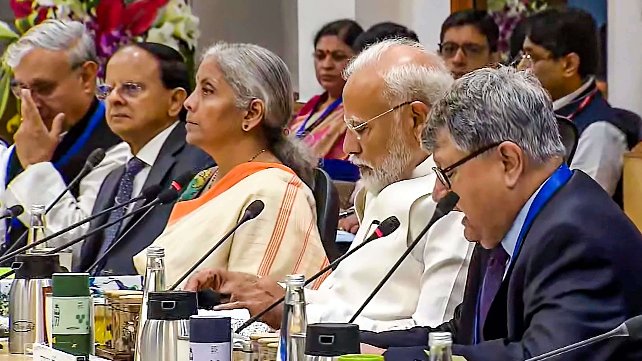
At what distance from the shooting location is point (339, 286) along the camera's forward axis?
484cm

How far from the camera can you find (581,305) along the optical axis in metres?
3.45

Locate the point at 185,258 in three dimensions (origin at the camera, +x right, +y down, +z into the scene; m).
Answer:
(-0.33, 0.19, 5.56)

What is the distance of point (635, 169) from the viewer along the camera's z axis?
24.6 ft

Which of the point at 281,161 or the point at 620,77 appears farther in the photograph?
the point at 620,77

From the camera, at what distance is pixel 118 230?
6.79 metres

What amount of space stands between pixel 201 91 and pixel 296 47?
176 inches

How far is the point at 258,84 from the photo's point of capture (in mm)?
6039

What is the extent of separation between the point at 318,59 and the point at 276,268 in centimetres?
456

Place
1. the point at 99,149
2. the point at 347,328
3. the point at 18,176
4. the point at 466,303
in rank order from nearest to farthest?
the point at 347,328 → the point at 466,303 → the point at 99,149 → the point at 18,176

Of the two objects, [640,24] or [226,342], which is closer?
[226,342]

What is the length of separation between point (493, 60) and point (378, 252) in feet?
13.8

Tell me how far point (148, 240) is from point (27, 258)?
203 centimetres

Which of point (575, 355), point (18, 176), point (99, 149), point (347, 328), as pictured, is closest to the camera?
point (347, 328)

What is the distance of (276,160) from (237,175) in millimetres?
241

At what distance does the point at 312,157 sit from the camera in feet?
19.8

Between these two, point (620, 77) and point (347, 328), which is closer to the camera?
point (347, 328)

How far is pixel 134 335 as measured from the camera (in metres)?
3.99

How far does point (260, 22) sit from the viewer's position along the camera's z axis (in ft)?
34.1

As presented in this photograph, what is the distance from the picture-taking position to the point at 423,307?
4.36 m

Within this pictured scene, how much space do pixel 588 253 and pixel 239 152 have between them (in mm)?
2576

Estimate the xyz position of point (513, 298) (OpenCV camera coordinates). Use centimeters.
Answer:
(31, 19, 367)

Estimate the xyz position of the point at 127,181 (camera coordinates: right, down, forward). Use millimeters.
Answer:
(-598, 4, 7152)
